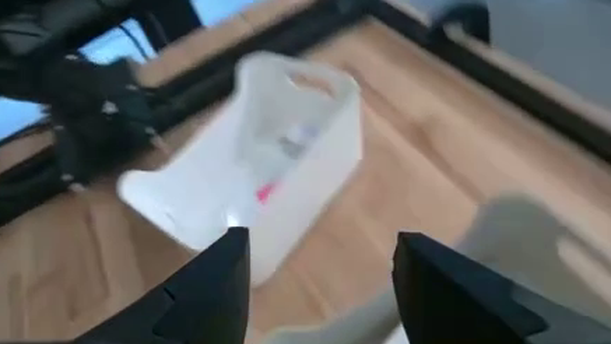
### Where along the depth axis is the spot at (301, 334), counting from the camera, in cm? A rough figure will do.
That's 27 cm.

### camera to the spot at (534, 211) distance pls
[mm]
Roughly 278 mm.

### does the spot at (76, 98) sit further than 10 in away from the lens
Yes.

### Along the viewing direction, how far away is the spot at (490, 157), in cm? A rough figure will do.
About 40 cm.

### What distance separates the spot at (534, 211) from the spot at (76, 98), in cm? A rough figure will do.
~44 cm

